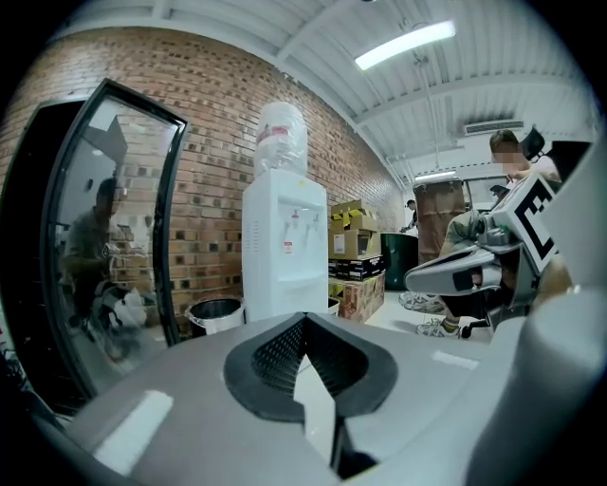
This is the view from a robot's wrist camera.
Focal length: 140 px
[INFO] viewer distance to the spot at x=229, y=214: 73 centimetres
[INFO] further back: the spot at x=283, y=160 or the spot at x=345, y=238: the spot at x=345, y=238
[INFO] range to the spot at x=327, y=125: 148 centimetres
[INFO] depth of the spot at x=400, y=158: 328 centimetres
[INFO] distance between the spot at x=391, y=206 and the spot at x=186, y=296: 399 centimetres
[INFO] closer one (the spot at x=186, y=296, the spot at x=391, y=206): the spot at x=186, y=296
